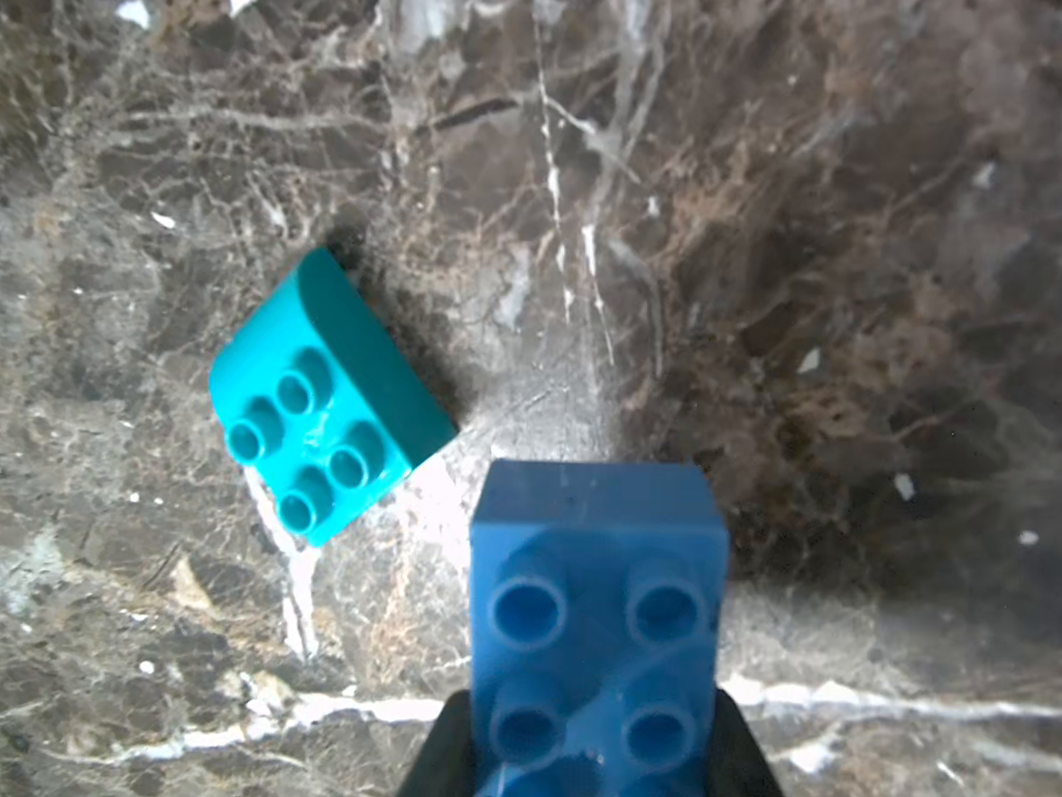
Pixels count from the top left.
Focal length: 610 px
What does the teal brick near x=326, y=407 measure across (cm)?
3.8 cm

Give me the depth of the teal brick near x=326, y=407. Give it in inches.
4.6 in

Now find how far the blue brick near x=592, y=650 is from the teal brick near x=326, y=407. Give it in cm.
7.0 cm

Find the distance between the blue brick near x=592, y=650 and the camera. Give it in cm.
7.4 cm

